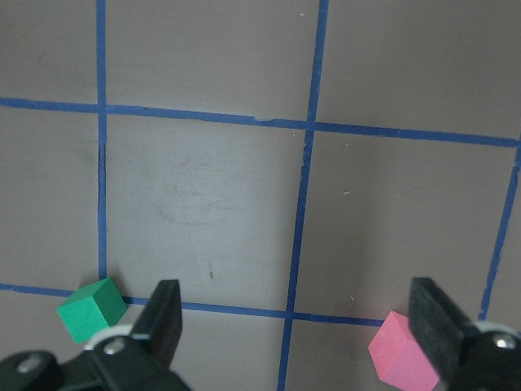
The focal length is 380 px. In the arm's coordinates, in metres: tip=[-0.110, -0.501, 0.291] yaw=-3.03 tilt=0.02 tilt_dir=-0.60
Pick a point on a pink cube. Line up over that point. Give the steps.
Pink cube: at (403, 351)
Going straight down, the gripper lands at: (286, 180)
Gap right in the image ≈ 0.122 m
Gap up in the image ≈ -0.176 m
Image right, in the arm's axes = (cos(yaw), sin(yaw)) = (cos(-3.03), sin(-3.03)) = (-0.994, -0.111)
Image up, in the arm's axes = (-sin(yaw), cos(yaw)) = (0.111, -0.994)
Move = gap right · image right + gap up · image up = 0.122 · (-0.994, -0.111) + (-0.176) · (0.111, -0.994) = (-0.141, 0.161) m
New position = tip + move = (-0.110, -0.501) + (-0.141, 0.161) = (-0.251, -0.340) m
Length of the move = √((-0.141)² + 0.161²) = 0.214 m
Lined up before moving (within 0.02 m)? 0.214 ≥ 0.02, so no
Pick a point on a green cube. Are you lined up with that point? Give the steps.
Green cube: at (90, 309)
Going straight down, the gripper lands at: (286, 180)
Gap right in the image ≈ -0.219 m
Gap up in the image ≈ -0.135 m
Image right, in the arm's axes = (cos(yaw), sin(yaw)) = (cos(-3.03), sin(-3.03)) = (-0.994, -0.111)
Image up, in the arm's axes = (-sin(yaw), cos(yaw)) = (0.111, -0.994)
Move = gap right · image right + gap up · image up = -0.219 · (-0.994, -0.111) + (-0.135) · (0.111, -0.994) = (0.203, 0.158) m
New position = tip + move = (-0.110, -0.501) + (0.203, 0.158) = (0.093, -0.343) m
Length of the move = √(0.203² + 0.158²) = 0.257 m
Lined up (within 0.02 m)? 0.257 ≥ 0.02, so no
